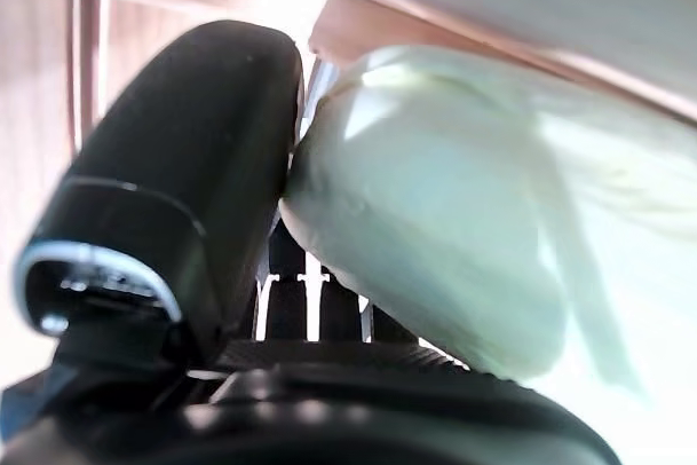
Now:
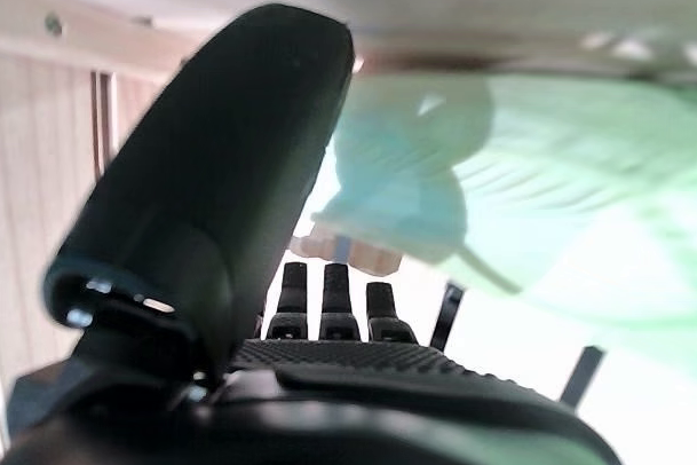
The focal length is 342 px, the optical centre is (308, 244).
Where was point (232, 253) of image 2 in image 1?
on the gripper
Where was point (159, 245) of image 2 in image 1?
on the gripper
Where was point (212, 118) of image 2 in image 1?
moved
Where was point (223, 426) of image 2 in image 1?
on the gripper
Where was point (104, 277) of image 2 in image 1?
on the gripper
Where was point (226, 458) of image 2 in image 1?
on the gripper
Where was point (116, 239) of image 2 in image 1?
on the gripper
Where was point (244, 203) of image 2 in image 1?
on the gripper
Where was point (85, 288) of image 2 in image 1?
on the gripper
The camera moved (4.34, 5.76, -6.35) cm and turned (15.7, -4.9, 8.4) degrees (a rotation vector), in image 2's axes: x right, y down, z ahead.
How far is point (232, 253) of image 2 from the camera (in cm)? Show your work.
Match in image 1: it moves with the camera, so can't triangulate
Depth ~ 5.8 cm
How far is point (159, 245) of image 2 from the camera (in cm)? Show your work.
Match in image 1: it moves with the camera, so can't triangulate
Depth ~ 5.2 cm
